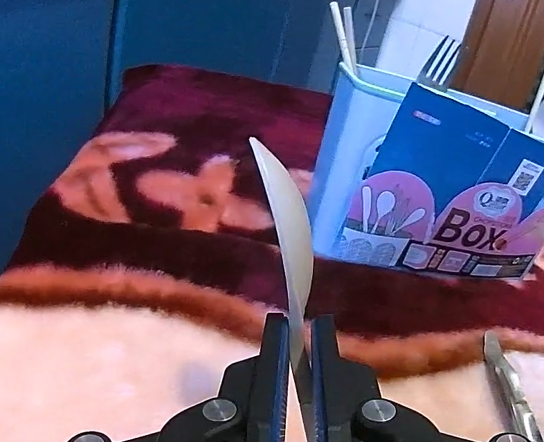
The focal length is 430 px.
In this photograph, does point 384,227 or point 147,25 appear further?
point 147,25

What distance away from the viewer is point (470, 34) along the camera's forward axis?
1.30 m

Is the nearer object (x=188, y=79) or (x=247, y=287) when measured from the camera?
(x=247, y=287)

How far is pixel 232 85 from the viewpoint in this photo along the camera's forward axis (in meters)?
0.49

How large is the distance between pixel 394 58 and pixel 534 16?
1.866 feet

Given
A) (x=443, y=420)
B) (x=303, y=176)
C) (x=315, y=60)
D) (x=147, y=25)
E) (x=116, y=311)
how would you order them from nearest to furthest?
(x=443, y=420), (x=116, y=311), (x=303, y=176), (x=147, y=25), (x=315, y=60)

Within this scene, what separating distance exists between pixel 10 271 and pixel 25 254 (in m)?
0.02

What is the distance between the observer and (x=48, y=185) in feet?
1.86

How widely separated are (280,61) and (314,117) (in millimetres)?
563

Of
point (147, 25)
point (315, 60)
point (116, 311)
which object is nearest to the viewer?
point (116, 311)

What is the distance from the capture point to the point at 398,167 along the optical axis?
229 millimetres

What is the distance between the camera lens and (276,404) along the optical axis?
0.08 m

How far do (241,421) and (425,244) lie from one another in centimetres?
21.0

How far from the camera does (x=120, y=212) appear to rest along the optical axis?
28.3 cm

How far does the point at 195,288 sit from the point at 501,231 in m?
0.20

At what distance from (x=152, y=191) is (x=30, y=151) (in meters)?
0.34

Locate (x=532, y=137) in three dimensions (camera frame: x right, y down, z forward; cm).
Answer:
(14.9, -4.8, 21.0)

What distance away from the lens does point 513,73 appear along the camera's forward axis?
4.162ft

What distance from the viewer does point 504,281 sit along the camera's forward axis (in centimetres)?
28.3

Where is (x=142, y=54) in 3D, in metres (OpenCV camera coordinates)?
(-0.202, -0.255, 0.603)

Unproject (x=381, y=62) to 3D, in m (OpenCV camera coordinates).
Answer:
(0.417, -0.617, 1.543)

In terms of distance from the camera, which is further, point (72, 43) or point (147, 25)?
point (147, 25)

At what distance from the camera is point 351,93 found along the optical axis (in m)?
0.22
